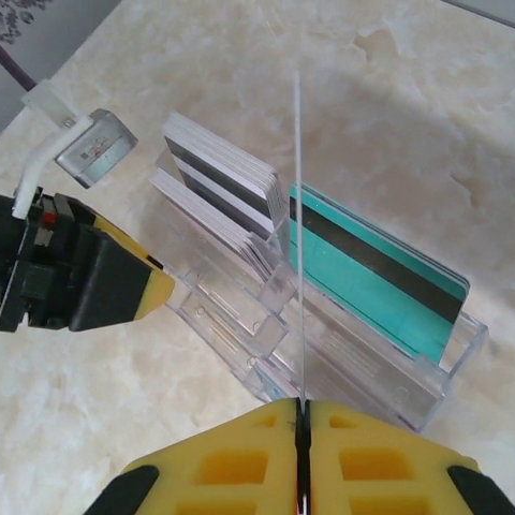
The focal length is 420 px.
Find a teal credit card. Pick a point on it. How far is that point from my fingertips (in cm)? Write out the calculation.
Where the fingertips would meet: at (305, 421), depth ≈ 9.3 cm
Teal credit card: at (384, 281), depth ≈ 17.0 cm
Forward = object depth - fingertip depth = 17.0 - 9.3 = 7.7 cm
Right of the fingertips ≈ 3.2 cm
Down from the fingertips ≈ -2.7 cm
Straight-line distance = √(forward² + right² + down²) = √(7.7² + 3.2² + (-2.7)²) = 8.8 cm
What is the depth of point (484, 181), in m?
0.27
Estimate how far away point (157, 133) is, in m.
0.41
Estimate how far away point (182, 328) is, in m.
0.32
